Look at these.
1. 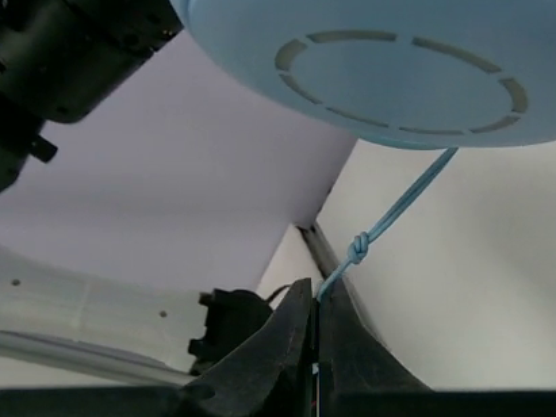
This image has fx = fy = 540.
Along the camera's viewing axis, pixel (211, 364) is 479 mm out.
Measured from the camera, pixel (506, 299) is 358 mm away.
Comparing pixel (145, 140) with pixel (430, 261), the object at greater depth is pixel (145, 140).
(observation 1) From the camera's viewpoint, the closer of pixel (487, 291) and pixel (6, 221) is pixel (487, 291).
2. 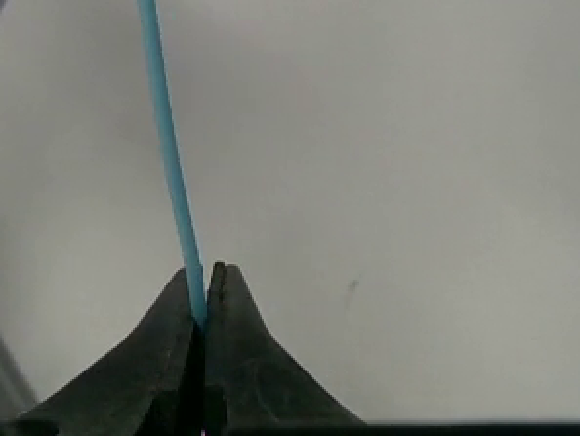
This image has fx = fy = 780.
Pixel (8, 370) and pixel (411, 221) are 303 mm apart.
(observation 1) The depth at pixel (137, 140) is 728 mm.
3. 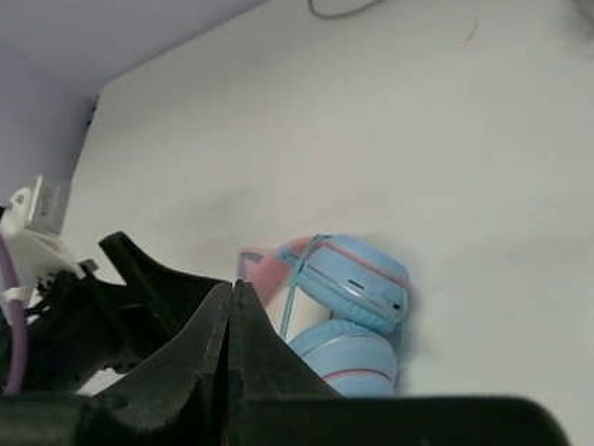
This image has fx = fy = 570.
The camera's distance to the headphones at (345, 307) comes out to 385 mm.
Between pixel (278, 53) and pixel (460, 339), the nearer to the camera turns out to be pixel (460, 339).
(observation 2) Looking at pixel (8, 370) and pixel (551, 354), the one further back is pixel (8, 370).
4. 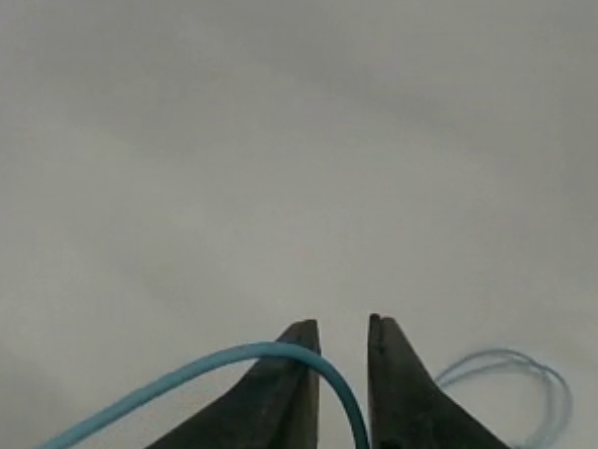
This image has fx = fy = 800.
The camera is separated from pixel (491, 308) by 332 mm.
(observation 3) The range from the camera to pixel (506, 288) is 396 mm.
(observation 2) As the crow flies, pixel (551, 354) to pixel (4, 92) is 461 mm.
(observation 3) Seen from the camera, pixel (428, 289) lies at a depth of 431 mm.
